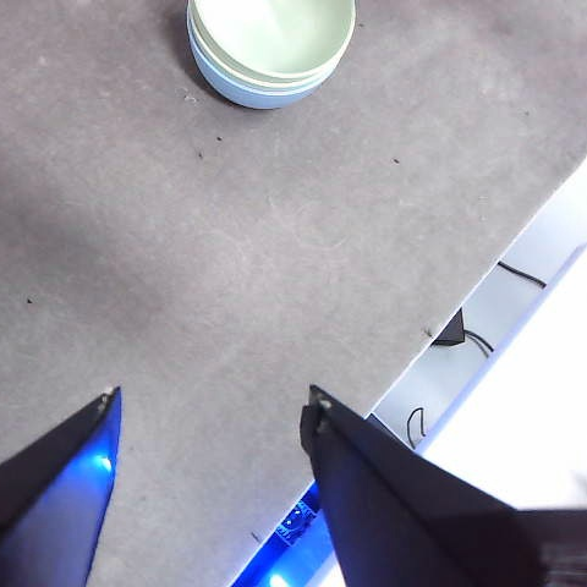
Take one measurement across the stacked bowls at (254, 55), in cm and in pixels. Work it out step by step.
Real size ≈ 12.7 cm
Edges: (192, 55), (343, 55)
Size in pixels = 343 - 192 = 151 px
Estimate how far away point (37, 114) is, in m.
0.48
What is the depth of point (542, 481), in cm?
46.8
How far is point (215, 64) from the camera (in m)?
0.47
